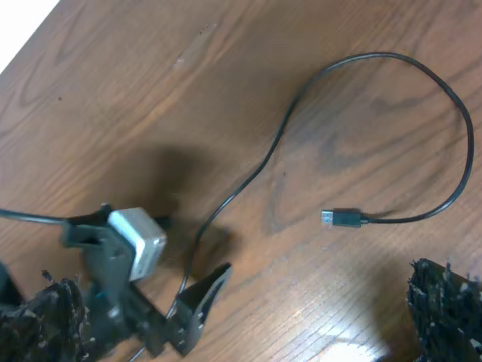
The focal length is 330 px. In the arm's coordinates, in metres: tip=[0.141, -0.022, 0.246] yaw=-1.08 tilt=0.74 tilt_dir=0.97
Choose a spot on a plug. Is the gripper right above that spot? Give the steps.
Plug: pixel (340, 217)
Going straight down, the gripper lands at: (338, 264)
Error right in the image ≈ 0.006 m
Error up in the image ≈ 0.047 m
Image right, in the arm's axes = (cos(yaw), sin(yaw)) = (cos(-1.08), sin(-1.08)) = (0.471, -0.882)
Image up, in the arm's axes = (-sin(yaw), cos(yaw)) = (0.882, 0.471)
Move = error right * image right + error up * image up = 0.006 * (0.471, -0.882) + 0.047 * (0.882, 0.471) = (0.044, 0.017) m
Goal = tip + move = (0.141, -0.022) + (0.044, 0.017) = (0.185, -0.005) m
Length of the move = sqrt(0.044^2 + 0.017^2) = 0.047 m
Lined up (within 0.02 m)? 0.047 >= 0.02, so no
